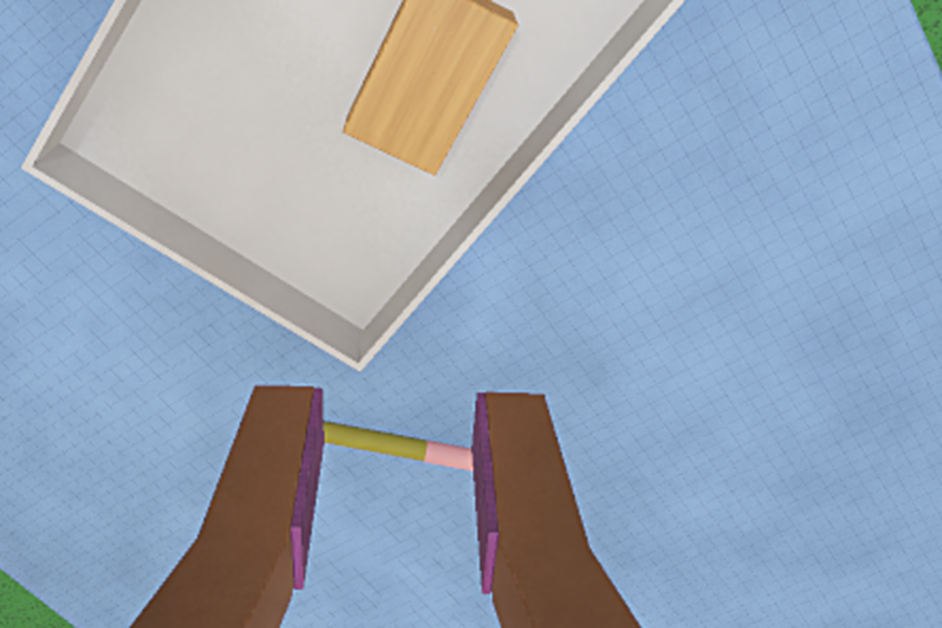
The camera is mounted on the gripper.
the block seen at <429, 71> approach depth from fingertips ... 0.204 metres
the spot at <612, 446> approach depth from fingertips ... 0.218 metres
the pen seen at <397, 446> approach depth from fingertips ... 0.211 metres
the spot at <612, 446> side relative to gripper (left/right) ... Right
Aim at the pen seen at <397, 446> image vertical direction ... Down
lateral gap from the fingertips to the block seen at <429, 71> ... Right 0.007 metres
